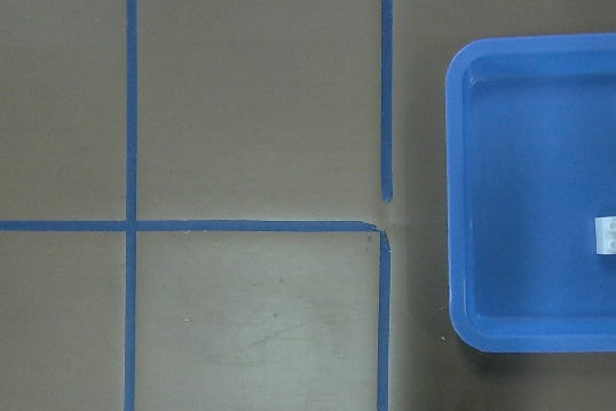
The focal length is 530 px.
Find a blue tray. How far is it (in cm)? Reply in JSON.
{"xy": [570, 126], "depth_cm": 47.6}
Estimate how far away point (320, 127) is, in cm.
49.2
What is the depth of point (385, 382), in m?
0.493
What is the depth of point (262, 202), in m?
0.497
